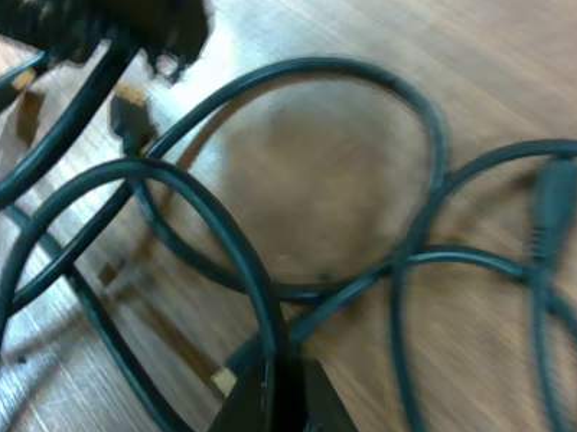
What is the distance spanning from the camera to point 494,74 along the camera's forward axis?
0.18 meters

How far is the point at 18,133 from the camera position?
7.74 inches

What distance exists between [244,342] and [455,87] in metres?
0.12

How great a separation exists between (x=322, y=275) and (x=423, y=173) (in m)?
0.05

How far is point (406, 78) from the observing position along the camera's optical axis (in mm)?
185

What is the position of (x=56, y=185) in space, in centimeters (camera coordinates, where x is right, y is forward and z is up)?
(-9.2, 18.5, 1.2)

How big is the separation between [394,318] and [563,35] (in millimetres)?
134

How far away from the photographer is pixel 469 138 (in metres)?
0.17

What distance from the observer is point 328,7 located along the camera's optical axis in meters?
0.20

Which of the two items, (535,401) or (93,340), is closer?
(535,401)

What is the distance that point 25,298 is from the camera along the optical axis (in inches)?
6.34

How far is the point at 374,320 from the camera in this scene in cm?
15.2

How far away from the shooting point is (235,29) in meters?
0.20

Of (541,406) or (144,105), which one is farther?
(144,105)

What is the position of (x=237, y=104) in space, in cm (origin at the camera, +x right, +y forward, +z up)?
(-2.1, 18.9, 4.5)

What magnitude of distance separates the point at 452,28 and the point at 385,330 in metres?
0.13

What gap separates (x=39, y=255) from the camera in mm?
173

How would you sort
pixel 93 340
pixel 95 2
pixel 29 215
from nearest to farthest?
pixel 95 2
pixel 93 340
pixel 29 215

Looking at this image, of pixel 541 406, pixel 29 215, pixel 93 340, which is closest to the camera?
pixel 541 406

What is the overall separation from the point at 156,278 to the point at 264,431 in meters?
0.11

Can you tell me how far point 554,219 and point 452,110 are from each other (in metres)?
0.06

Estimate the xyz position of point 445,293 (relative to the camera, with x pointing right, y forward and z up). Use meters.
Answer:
(0.051, 0.153, -0.025)
